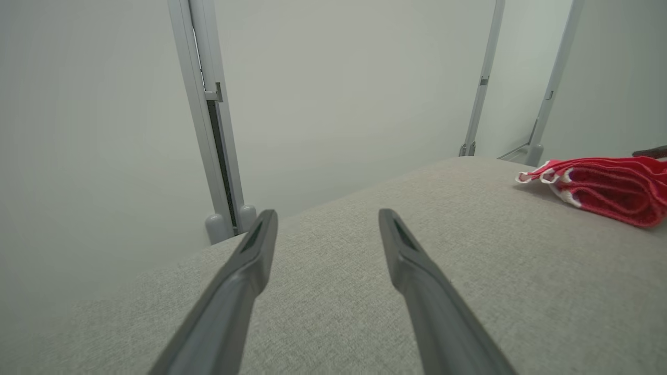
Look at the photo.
What's the z-distance of the point at <134, 261> from the camera? No need to be exact. -> about 20 inches
How far away from the viewer does the point at <431, 147> sit? No need to be exact. -> about 39 inches
Depth to the point at <158, 67>, please. No need to be exact. -> about 16 inches
Estimate the true distance between the point at <423, 284> and the point at <418, 222>. No need to be exact. -> about 9 inches
